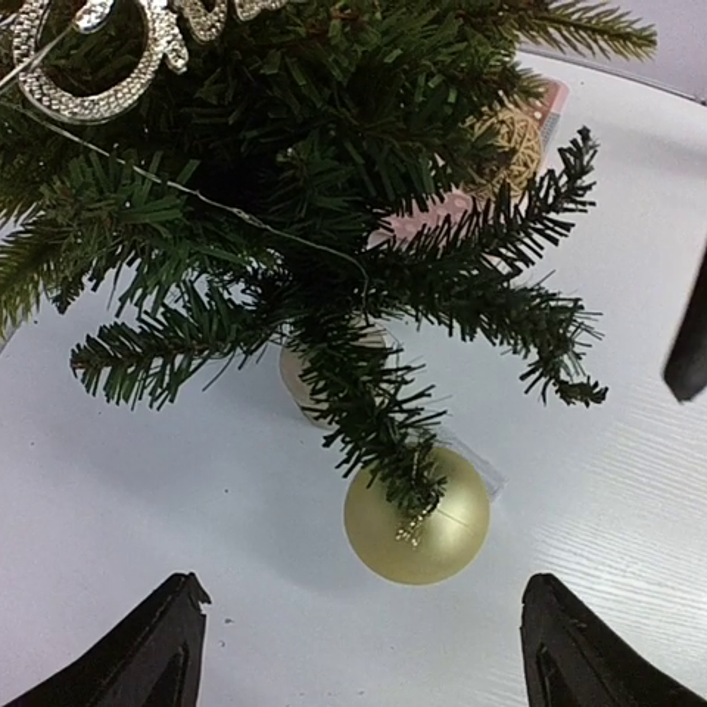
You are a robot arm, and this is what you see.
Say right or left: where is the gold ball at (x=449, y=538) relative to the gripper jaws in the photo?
Right.

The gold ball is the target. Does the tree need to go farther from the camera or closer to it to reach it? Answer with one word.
Farther.

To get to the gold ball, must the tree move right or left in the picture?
Right.

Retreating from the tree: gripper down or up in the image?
Down.

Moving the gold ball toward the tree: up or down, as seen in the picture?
Up.

